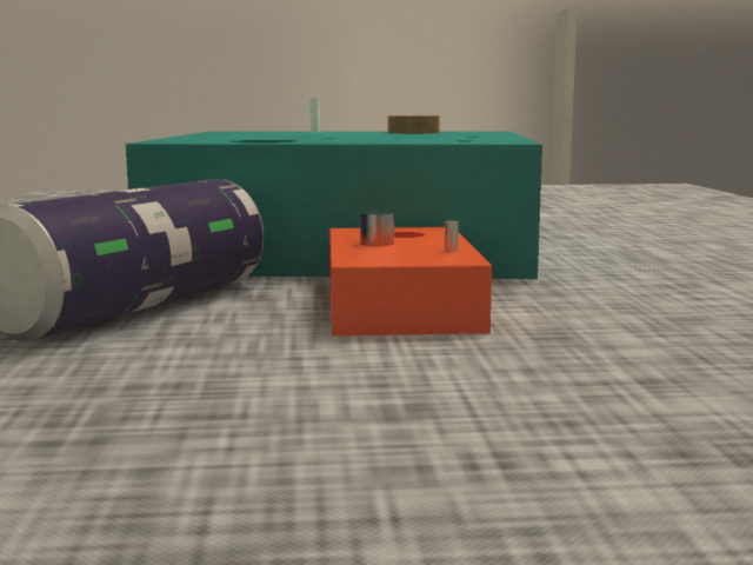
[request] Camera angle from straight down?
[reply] 78°
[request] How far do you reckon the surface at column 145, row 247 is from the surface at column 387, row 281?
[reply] 102 mm
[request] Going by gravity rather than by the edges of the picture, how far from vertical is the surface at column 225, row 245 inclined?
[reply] 1°
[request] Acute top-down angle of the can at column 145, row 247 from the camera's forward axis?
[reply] 29°
